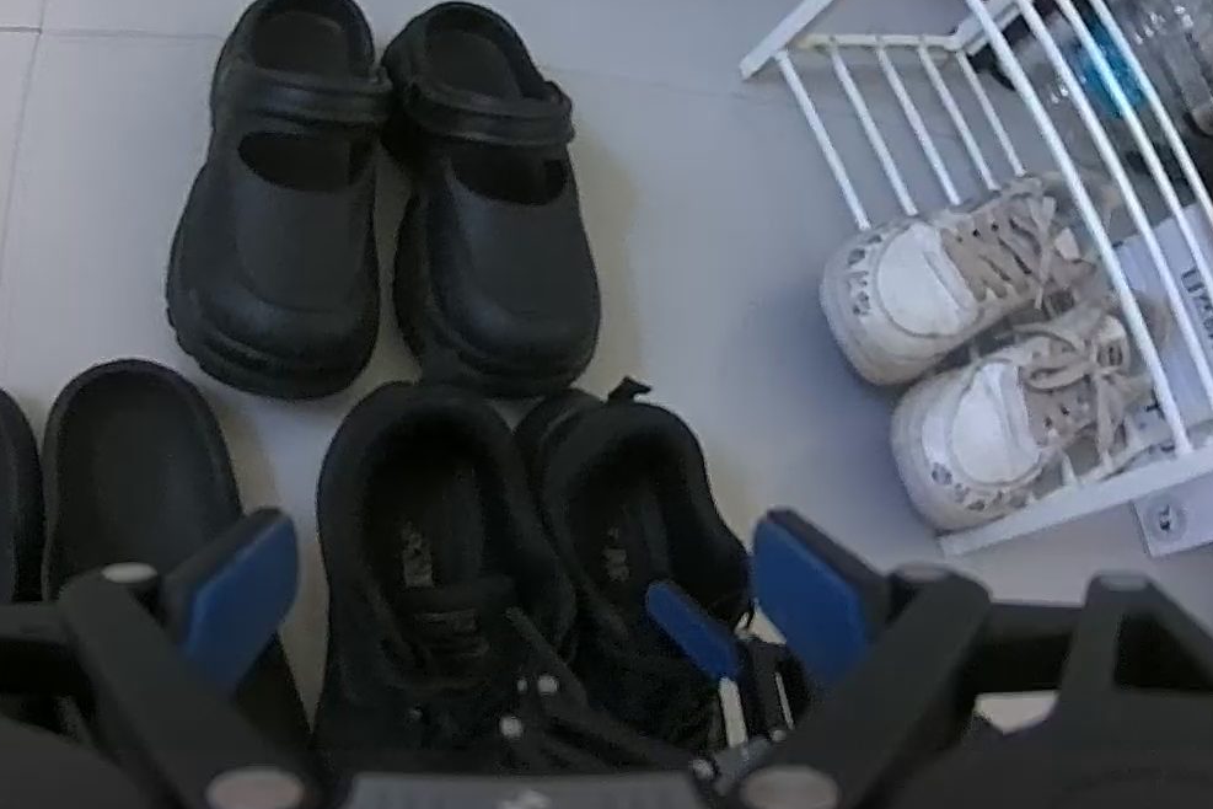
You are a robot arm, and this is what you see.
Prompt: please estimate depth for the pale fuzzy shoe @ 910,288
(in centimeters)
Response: 53.9 centimeters.

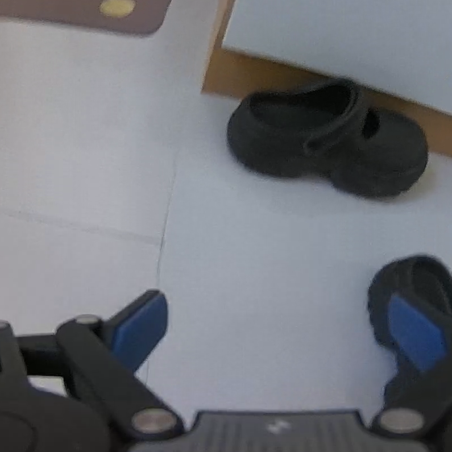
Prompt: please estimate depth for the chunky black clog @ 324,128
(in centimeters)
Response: 48.5 centimeters.

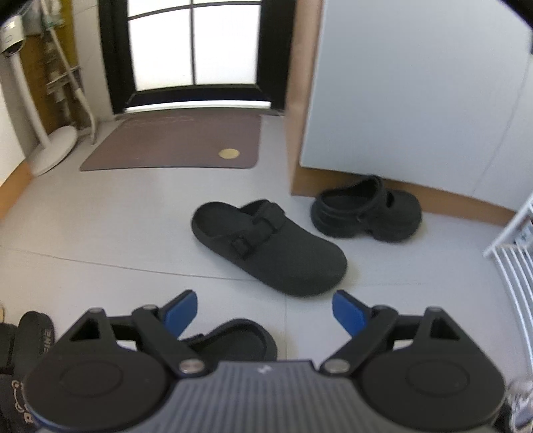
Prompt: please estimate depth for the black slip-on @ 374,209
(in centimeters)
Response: 44.8 centimeters.

